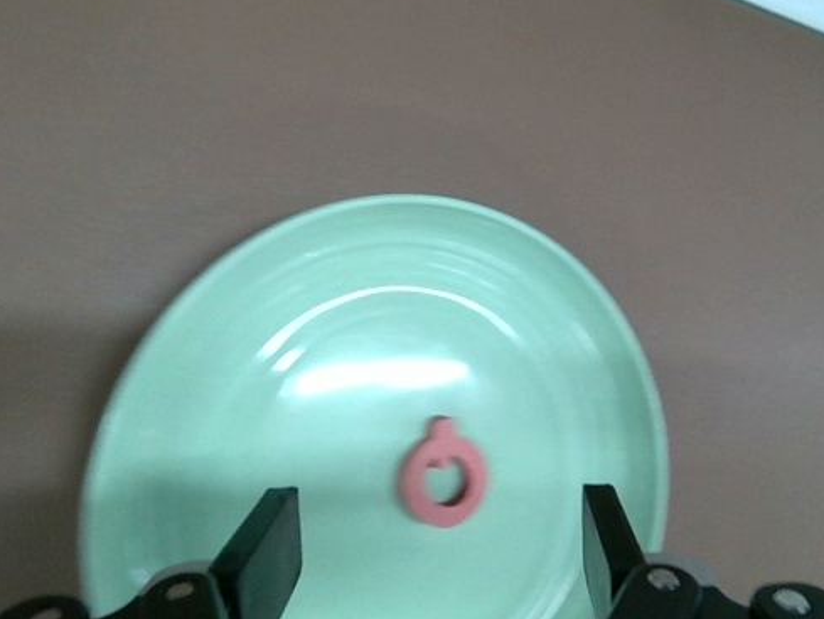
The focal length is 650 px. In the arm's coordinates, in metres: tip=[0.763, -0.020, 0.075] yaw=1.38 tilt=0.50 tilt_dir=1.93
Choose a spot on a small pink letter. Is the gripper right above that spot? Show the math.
Small pink letter: at (440, 478)
Spot straight below the gripper: (369, 472)
Offset right in the image ≈ 0.025 m
Offset up in the image ≈ -0.004 m
Image right, in the arm's axes = (cos(yaw), sin(yaw)) = (cos(1.38), sin(1.38)) = (0.190, 0.982)
Image up, in the arm's axes = (-sin(yaw), cos(yaw)) = (-0.982, 0.190)
Move = offset right × image right + offset up × image up = 0.025 × (0.190, 0.982) + (-0.004) × (-0.982, 0.190) = (0.009, 0.024) m
New position = tip + move = (0.763, -0.020) + (0.009, 0.024) = (0.772, 0.004) m
Distance to move = √(0.009² + 0.024²) = 0.026 m
Lined up (within 0.02 m)? 0.026 ≥ 0.02, so no
